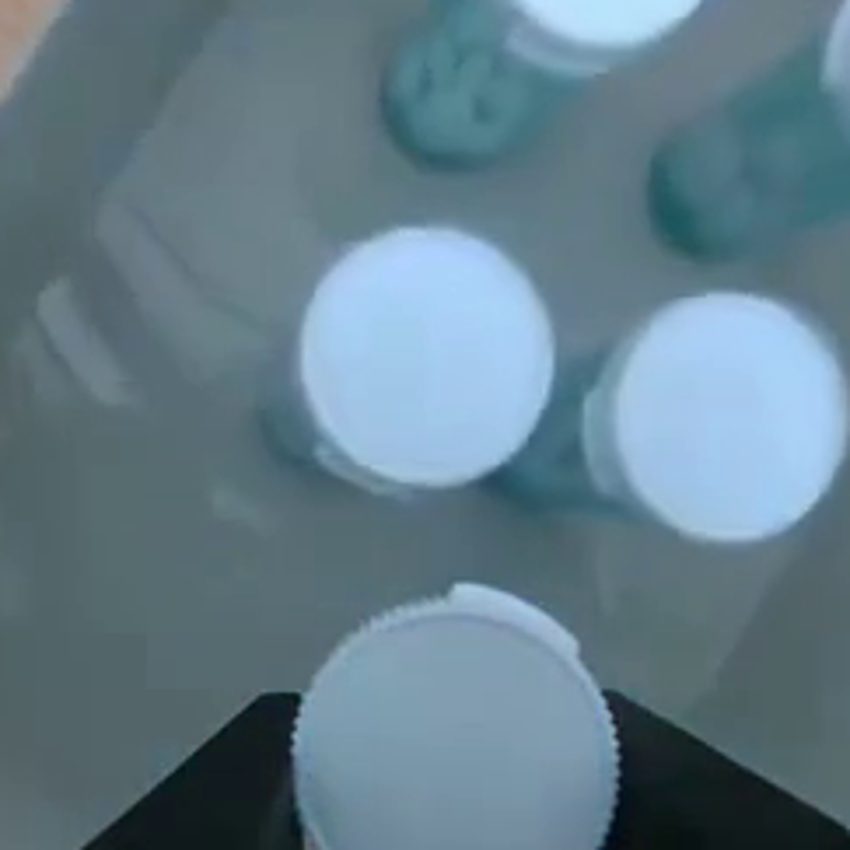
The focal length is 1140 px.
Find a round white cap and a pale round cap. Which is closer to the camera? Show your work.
Round white cap: at (459, 739), depth ≈ 8.8 cm
Pale round cap: at (722, 407), depth ≈ 11.7 cm
Comparison: 8.8 < 11.7
Closer: round white cap
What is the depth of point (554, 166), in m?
0.178
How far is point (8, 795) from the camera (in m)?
0.172
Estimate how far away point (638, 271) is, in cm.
18.0
